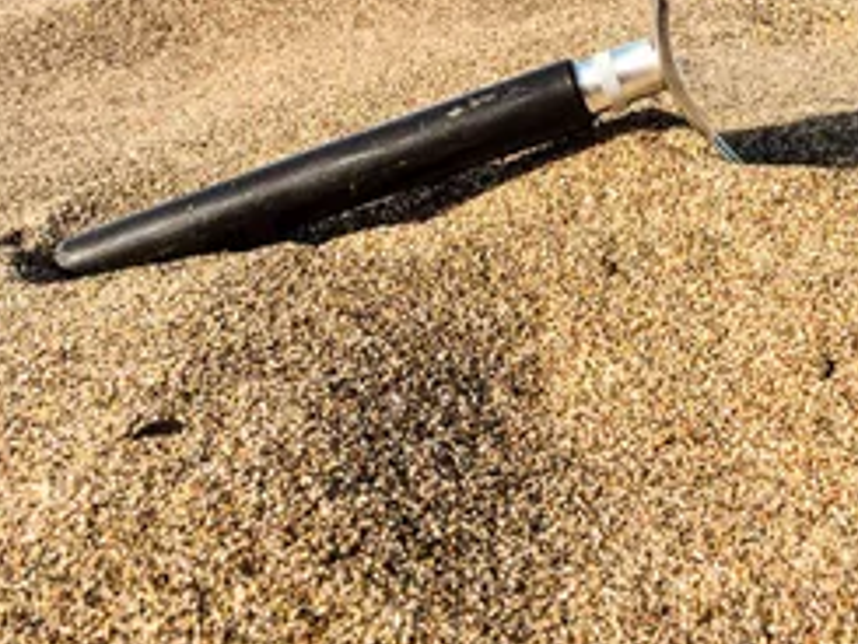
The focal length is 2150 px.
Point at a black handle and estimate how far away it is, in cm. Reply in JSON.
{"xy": [344, 169], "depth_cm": 35.0}
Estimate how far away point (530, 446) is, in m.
0.297
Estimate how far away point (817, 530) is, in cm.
27.8
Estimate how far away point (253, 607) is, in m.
0.261
